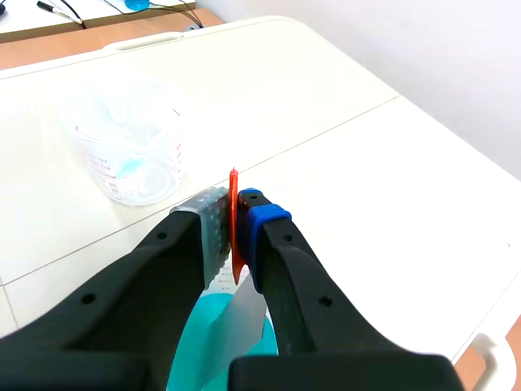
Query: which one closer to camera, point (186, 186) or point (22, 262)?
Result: Point (22, 262).
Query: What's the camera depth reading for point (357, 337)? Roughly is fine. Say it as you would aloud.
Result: Fifty-five millimetres.
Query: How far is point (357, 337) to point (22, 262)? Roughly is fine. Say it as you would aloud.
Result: Two hundred ninety-five millimetres.
